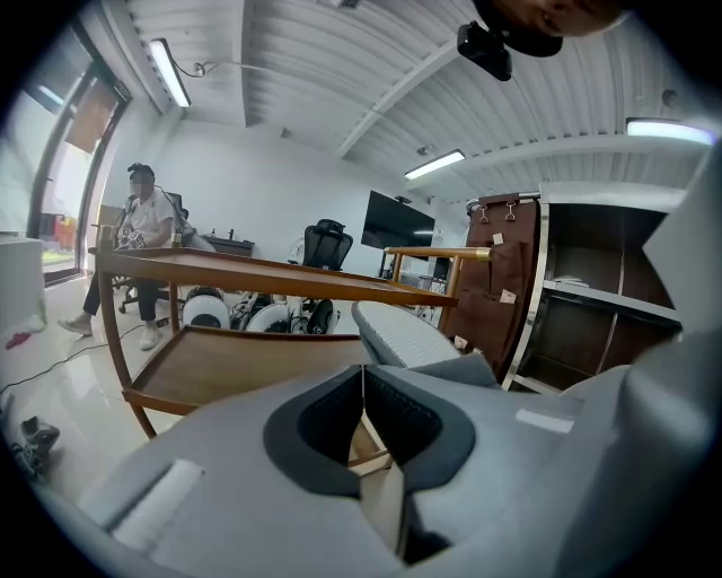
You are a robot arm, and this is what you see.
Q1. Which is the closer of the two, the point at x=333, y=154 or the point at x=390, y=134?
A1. The point at x=390, y=134

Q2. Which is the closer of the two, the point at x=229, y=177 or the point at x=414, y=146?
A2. The point at x=229, y=177

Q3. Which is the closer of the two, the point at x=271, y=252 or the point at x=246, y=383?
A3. The point at x=246, y=383

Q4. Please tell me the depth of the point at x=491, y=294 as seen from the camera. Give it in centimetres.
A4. 50 cm

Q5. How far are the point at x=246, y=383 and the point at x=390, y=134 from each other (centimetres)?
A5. 327 cm

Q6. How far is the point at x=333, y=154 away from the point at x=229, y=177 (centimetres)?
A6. 186 cm

